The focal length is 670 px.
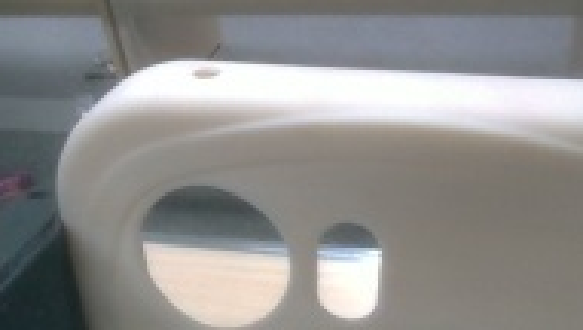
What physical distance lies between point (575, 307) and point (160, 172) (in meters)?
0.048

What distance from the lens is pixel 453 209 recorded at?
0.069 m

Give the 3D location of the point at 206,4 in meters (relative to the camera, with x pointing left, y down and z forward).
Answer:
(0.211, -0.401, 1.670)

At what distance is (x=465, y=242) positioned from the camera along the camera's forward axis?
71 mm

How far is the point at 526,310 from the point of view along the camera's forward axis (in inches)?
2.85

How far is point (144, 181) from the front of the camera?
76 mm

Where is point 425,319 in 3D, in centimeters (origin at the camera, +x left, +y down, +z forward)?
(-1.5, 1.8, 7.5)

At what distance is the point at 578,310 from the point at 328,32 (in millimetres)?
2349

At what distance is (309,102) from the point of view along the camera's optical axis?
0.229ft

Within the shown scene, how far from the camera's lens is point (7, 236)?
3.09 inches

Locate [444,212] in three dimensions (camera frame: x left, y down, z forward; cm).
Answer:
(-1.6, 0.5, 7.0)

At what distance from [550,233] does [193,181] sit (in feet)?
0.127

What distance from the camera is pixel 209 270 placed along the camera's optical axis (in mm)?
415

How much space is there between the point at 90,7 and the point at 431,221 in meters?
1.805

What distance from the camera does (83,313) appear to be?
3.43 inches

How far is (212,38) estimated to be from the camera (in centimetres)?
226.1
